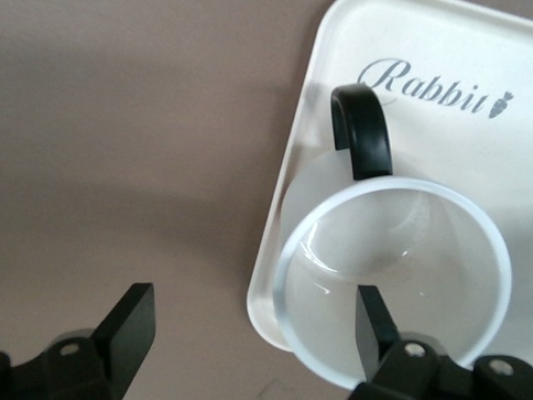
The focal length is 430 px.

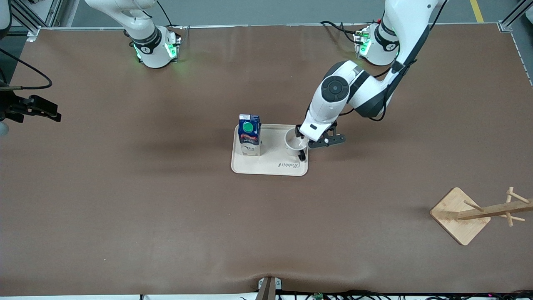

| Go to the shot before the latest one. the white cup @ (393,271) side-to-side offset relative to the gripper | Right by 78 mm |
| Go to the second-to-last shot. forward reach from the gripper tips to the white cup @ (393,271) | 92 mm |
